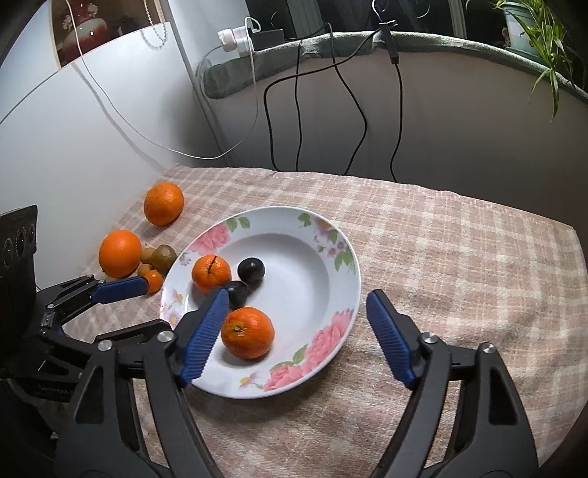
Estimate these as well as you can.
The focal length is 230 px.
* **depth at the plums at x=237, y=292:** 0.179 meters
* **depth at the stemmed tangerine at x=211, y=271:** 0.185 meters
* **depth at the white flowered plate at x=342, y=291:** 0.156 meters
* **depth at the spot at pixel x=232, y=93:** 0.436 meters
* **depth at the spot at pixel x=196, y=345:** 0.073 meters
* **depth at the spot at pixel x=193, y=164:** 0.552 meters
